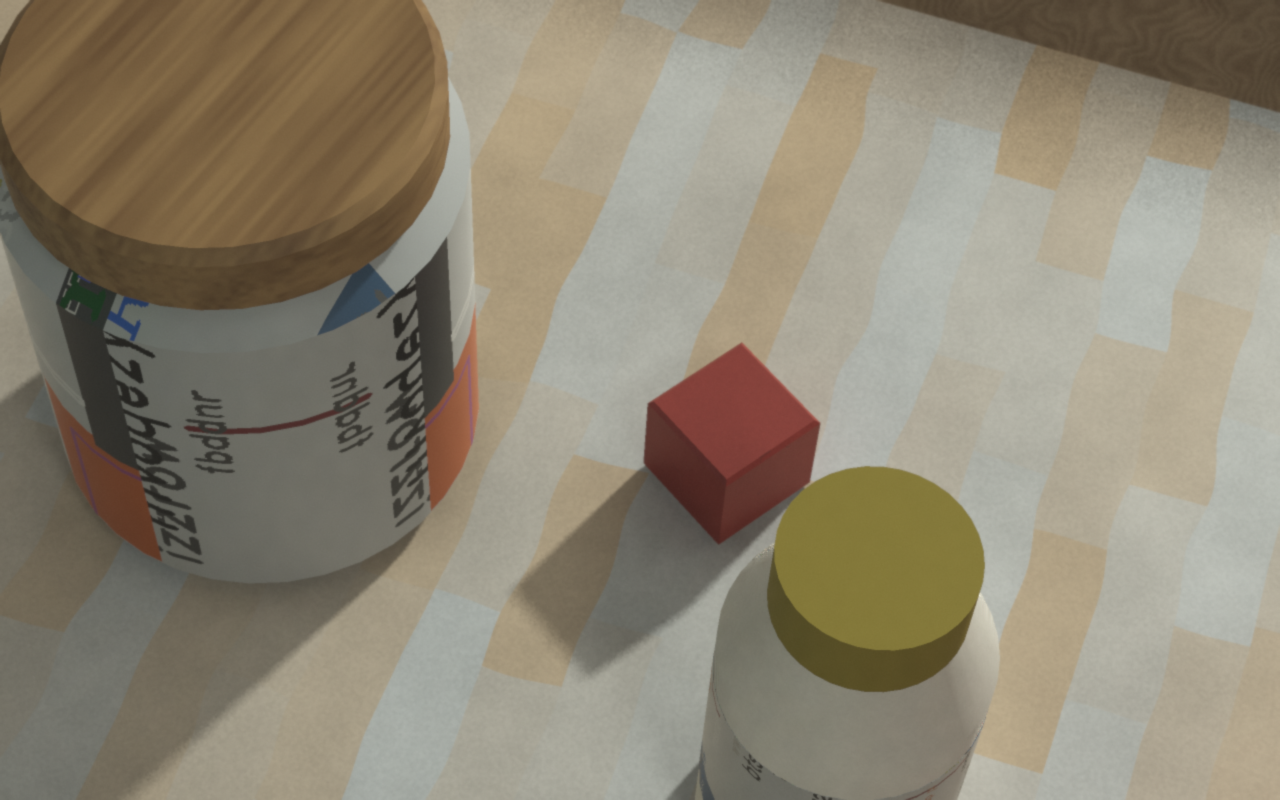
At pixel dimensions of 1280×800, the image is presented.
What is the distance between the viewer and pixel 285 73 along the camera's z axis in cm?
38.2

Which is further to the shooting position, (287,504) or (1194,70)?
(1194,70)

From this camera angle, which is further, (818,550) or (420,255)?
(420,255)

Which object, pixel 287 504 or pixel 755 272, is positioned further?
pixel 755 272

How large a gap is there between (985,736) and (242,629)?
133mm

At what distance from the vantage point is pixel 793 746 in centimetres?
36.2

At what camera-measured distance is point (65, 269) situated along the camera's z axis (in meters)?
0.38

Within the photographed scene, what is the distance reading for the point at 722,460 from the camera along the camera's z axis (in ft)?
1.43

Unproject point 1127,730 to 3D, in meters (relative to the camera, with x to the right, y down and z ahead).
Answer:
(0.086, 0.058, 0.435)

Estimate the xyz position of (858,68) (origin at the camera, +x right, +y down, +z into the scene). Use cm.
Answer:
(4.6, -6.9, 51.6)

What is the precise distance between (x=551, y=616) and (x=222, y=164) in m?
0.11

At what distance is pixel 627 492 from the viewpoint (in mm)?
458

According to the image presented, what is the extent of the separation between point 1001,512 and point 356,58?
153 millimetres

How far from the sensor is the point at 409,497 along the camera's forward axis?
1.429 ft

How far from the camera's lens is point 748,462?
43.6 cm

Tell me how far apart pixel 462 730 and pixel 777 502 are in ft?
0.24

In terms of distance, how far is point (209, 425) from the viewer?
0.39 metres
